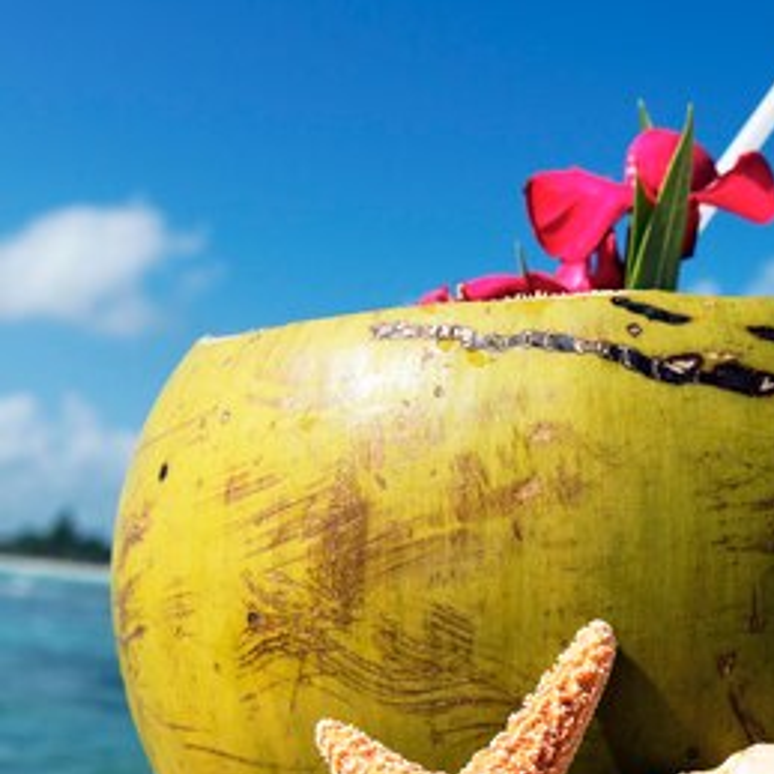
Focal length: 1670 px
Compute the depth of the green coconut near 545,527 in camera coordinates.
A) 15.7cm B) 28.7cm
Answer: B) 28.7cm
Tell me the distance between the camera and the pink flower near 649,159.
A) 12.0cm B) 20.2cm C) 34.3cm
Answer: C) 34.3cm
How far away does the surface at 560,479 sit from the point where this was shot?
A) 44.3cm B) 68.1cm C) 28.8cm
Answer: C) 28.8cm
